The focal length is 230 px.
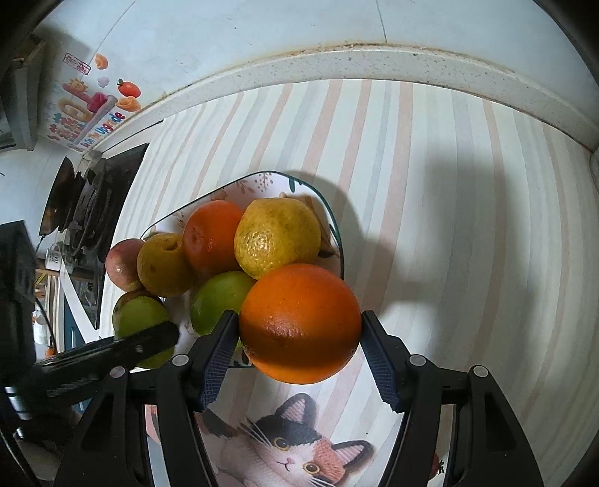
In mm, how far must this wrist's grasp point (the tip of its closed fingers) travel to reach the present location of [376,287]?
66

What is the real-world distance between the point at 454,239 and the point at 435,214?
2.4 centimetres

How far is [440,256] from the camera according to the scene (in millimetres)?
147

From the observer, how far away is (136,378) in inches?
2.31

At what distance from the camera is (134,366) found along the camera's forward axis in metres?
0.107

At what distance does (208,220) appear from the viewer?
0.161m

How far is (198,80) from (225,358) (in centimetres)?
38.2

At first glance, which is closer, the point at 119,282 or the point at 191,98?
the point at 119,282

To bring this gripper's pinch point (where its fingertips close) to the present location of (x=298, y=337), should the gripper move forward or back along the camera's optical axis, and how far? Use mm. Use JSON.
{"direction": "back", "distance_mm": 38}

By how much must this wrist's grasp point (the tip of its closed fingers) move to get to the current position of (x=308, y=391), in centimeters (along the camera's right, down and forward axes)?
(0.7, 7.4, 3.4)

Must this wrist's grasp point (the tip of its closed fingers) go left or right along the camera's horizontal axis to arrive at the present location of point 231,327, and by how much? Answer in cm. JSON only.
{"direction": "left", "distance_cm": 3.1}

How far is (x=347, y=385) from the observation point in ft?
0.505

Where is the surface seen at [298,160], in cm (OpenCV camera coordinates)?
(0.1, -9.0, 20.8)

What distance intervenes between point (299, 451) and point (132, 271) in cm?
23.7

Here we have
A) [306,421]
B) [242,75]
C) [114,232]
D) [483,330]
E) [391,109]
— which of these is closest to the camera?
[483,330]

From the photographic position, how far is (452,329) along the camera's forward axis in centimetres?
13.3

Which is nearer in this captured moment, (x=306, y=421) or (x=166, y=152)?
(x=306, y=421)

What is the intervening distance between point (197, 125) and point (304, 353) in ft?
1.155

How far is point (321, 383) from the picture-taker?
162 millimetres

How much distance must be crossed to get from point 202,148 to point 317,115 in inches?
6.33

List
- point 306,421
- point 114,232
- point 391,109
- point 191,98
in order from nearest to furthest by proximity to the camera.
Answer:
point 306,421 → point 391,109 → point 191,98 → point 114,232

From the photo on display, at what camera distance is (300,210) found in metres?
0.136

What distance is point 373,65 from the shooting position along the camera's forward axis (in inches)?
6.92

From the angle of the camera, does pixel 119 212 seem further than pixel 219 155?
Yes

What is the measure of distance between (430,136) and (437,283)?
12.9 cm

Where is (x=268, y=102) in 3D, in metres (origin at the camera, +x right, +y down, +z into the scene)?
(-0.038, -0.191, 0.244)

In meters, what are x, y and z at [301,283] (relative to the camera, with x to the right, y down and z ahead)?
(0.002, 0.012, 0.099)
